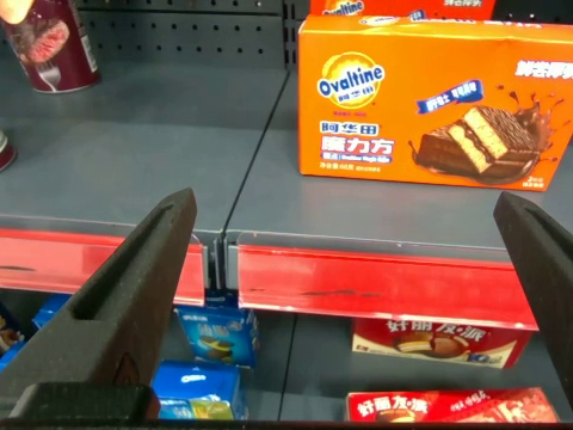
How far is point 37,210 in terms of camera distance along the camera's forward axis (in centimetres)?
27.3

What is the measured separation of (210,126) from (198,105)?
0.153ft

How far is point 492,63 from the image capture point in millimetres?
216

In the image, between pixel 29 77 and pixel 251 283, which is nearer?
pixel 251 283

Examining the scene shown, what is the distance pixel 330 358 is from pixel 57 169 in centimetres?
47.7

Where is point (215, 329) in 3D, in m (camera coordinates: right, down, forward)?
(-0.101, 0.165, 0.576)

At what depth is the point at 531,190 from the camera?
0.844 ft

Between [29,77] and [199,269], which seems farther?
[29,77]

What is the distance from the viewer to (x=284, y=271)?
0.795ft

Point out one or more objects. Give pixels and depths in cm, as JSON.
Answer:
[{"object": "orange box", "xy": [448, 102], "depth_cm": 23.5}]

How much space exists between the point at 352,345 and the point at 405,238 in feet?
1.484

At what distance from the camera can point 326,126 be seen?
0.852 ft

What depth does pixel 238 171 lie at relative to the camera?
0.975 feet

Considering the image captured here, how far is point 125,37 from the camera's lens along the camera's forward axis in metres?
0.483

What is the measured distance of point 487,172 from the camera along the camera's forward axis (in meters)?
0.256

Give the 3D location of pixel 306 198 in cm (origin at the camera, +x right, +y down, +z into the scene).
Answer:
(1.4, -1.1, 26.5)

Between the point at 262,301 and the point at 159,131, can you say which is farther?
the point at 159,131

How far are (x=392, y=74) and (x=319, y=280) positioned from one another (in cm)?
13.3
